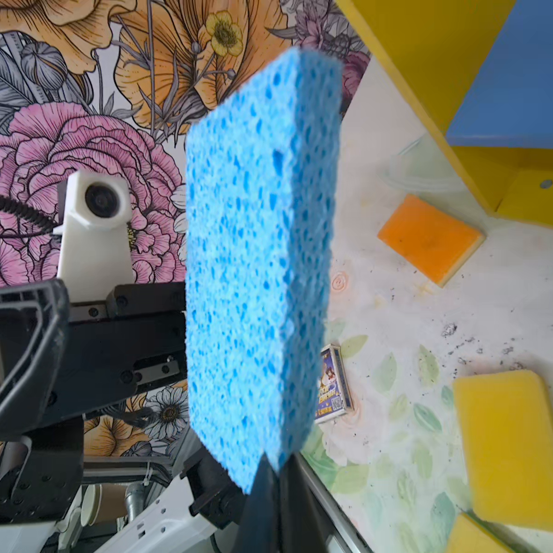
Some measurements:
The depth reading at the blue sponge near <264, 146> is 0.08m.
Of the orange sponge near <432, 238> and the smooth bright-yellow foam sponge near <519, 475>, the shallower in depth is the smooth bright-yellow foam sponge.
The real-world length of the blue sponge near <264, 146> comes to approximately 0.11m.
